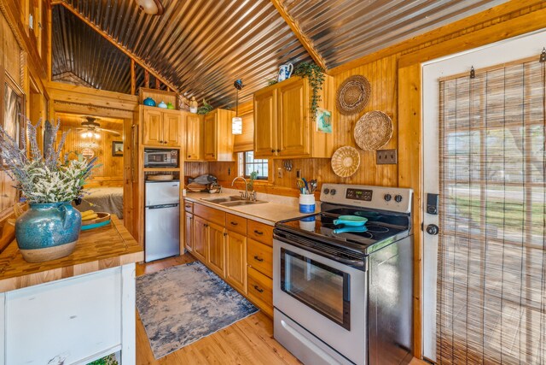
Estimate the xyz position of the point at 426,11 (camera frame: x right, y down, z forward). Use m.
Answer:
(1.05, -1.17, 1.67)

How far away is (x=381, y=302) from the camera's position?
1.47 m

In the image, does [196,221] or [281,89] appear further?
[196,221]

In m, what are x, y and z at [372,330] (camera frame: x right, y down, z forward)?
(0.57, 0.84, 1.40)

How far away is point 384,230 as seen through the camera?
1746mm

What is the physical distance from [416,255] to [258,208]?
1.53 metres

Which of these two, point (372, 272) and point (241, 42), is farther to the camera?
point (241, 42)

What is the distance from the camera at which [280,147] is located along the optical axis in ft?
8.27

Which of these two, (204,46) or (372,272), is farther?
(204,46)

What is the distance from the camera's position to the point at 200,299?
101 inches

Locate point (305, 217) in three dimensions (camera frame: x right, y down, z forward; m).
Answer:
(0.29, 0.31, 2.15)

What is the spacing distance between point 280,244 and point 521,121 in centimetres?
167

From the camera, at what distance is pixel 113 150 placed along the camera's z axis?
761 cm

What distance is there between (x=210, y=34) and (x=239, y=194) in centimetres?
219

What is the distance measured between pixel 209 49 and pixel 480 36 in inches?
110

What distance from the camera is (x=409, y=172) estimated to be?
6.11 feet

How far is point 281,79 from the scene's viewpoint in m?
2.54

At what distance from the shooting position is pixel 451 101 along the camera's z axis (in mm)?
1648

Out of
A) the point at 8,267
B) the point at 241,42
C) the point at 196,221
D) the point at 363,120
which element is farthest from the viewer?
the point at 196,221

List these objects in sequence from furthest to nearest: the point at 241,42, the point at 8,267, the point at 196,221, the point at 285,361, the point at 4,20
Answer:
the point at 196,221
the point at 241,42
the point at 285,361
the point at 4,20
the point at 8,267

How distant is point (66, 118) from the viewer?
6762 millimetres

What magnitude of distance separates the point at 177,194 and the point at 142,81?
91.7 inches

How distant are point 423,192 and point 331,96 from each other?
1.20 meters
